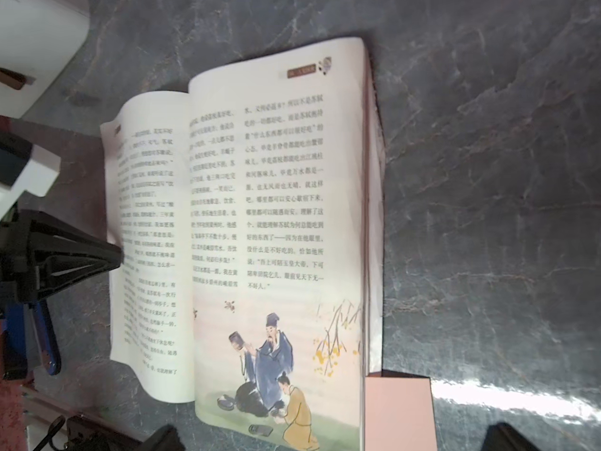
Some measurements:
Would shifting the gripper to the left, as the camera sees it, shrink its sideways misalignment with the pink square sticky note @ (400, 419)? No.
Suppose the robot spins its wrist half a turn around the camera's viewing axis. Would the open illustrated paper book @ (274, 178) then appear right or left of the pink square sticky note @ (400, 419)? Right.
